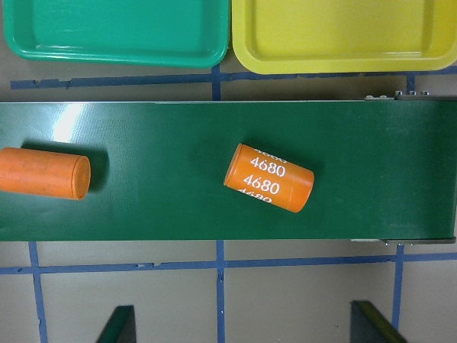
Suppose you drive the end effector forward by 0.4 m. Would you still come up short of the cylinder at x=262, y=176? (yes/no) No.
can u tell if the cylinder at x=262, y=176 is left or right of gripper For the cylinder at x=262, y=176, it's right.
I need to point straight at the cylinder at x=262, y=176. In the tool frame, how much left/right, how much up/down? Move the gripper 0.035 m right and 0.044 m up.
